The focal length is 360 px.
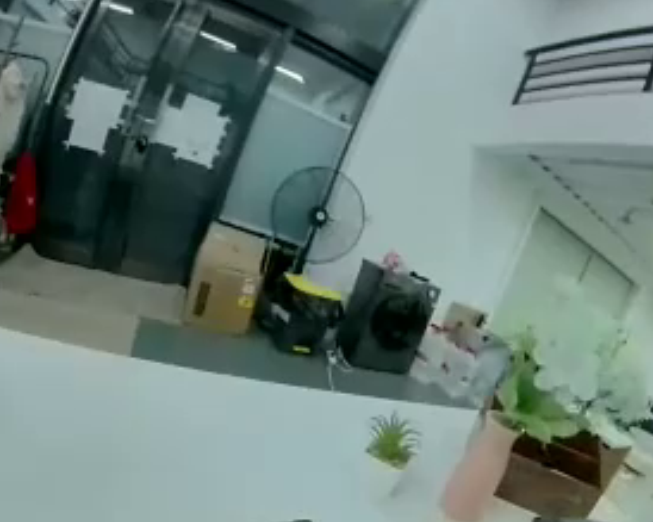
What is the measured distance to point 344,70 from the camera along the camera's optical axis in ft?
11.332

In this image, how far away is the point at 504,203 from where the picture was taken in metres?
3.834

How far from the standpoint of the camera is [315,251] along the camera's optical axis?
10.970 feet

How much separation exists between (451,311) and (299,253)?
181.6 centimetres

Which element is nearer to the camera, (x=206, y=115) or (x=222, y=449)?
(x=222, y=449)

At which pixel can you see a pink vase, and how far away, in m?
[475,468], 0.322 m

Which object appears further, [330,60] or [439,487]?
[330,60]

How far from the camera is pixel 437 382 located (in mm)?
3038

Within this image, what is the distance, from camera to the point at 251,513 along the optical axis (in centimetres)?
28.2

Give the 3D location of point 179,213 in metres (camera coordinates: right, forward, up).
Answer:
(-1.286, 3.290, 0.440)

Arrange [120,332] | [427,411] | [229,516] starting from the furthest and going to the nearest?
1. [120,332]
2. [427,411]
3. [229,516]

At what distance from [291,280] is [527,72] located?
3314mm

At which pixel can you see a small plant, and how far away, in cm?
(394,439), 35.6 cm

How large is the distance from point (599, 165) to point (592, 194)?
0.893 m

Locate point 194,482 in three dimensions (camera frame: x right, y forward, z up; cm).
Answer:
(-13.7, 30.5, -20.0)

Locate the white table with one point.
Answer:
(86, 439)

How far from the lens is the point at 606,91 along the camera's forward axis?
2459mm

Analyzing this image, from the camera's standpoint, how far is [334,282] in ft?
11.423

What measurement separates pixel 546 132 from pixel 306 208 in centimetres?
223.6

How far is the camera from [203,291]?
8.633 ft
